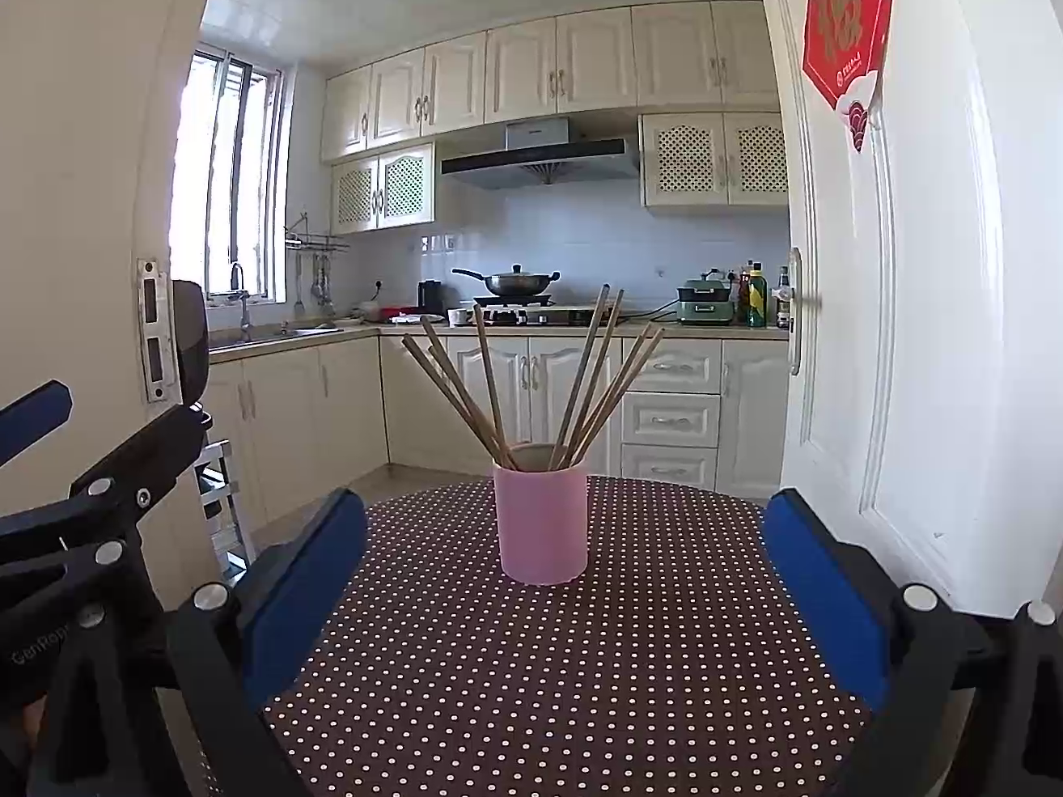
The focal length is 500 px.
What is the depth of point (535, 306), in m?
2.302
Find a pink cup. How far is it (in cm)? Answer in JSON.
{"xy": [541, 510], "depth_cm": 38.7}
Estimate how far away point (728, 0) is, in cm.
178.5
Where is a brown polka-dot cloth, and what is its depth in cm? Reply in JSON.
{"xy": [654, 712], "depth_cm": 24.2}
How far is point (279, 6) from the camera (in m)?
1.614
